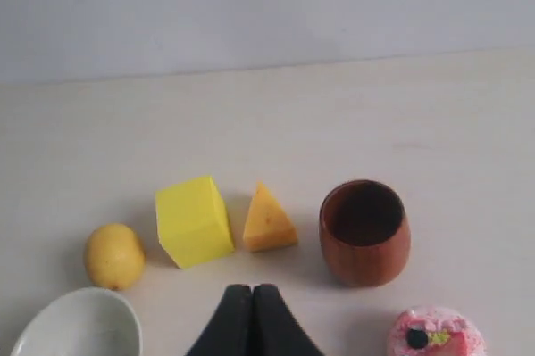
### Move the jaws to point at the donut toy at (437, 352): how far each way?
right by 0.132 m / down by 0.137 m

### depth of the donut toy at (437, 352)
0.309 m

